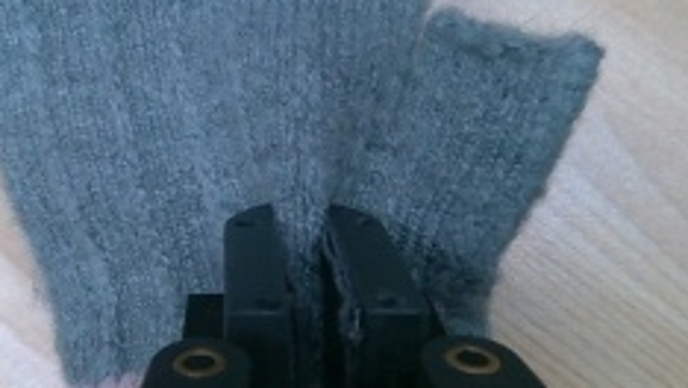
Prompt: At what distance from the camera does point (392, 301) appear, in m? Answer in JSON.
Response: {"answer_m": 0.077}

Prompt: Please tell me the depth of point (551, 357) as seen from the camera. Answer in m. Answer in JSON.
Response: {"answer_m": 0.160}

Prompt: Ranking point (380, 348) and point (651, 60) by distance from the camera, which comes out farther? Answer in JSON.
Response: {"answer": "point (651, 60)"}

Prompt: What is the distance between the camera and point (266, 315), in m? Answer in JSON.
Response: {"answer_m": 0.074}

